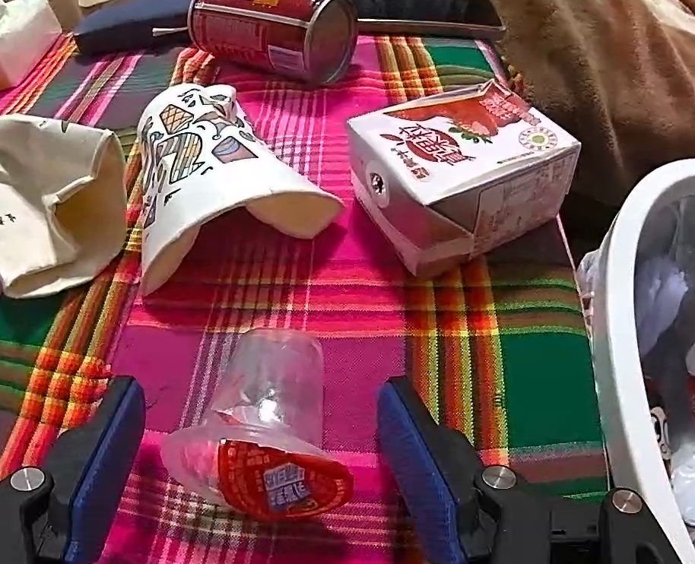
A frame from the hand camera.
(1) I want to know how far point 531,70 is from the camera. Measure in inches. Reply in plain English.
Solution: 17.8in, roughly.
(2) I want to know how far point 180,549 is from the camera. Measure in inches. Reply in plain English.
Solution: 4.2in, roughly.
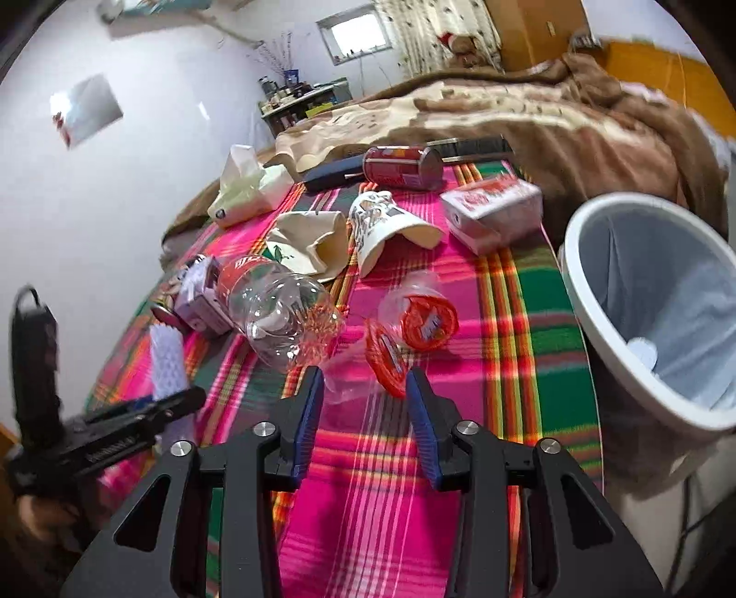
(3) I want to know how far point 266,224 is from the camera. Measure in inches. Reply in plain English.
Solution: 15.4in, roughly.
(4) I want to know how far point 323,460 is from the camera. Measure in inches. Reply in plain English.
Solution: 5.3in, roughly.
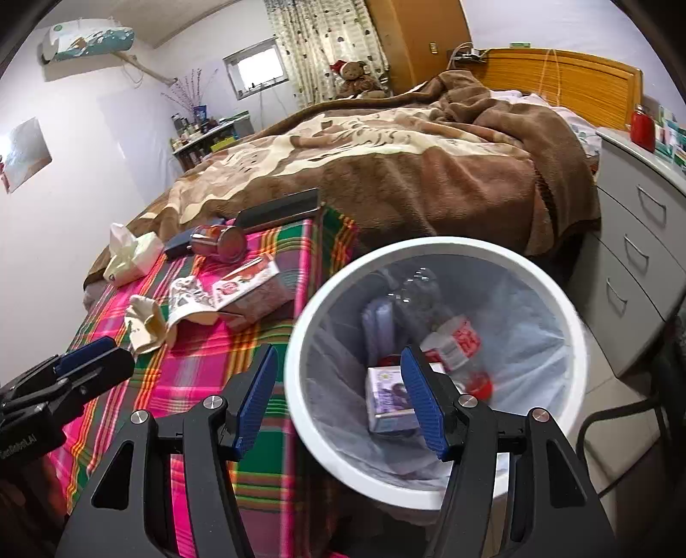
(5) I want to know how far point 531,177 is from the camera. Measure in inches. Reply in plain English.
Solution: 18.2in, roughly.
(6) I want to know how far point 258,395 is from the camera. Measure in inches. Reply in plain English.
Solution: 3.5in, roughly.
